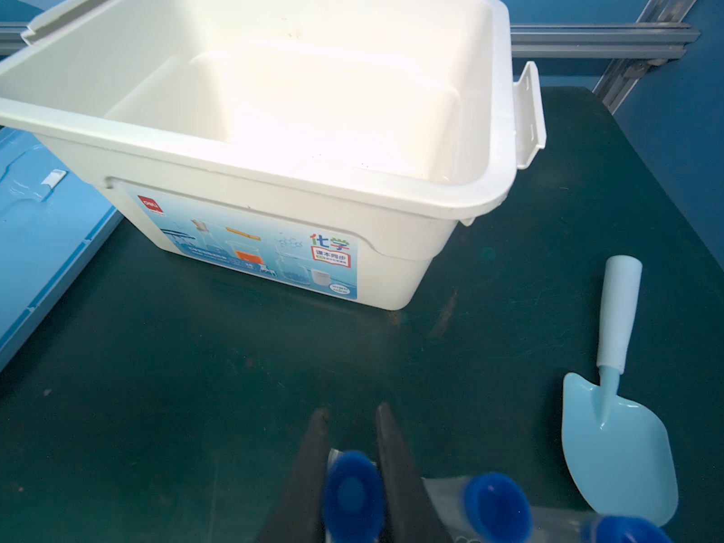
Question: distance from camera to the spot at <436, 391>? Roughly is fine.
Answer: ~0.26 m

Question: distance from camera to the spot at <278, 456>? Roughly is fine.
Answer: ~0.24 m

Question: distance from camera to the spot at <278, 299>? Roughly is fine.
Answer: ~0.30 m

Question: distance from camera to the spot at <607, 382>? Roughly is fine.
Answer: ~0.26 m

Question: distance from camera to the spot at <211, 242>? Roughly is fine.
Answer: ~0.25 m

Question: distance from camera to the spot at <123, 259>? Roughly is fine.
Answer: ~0.31 m

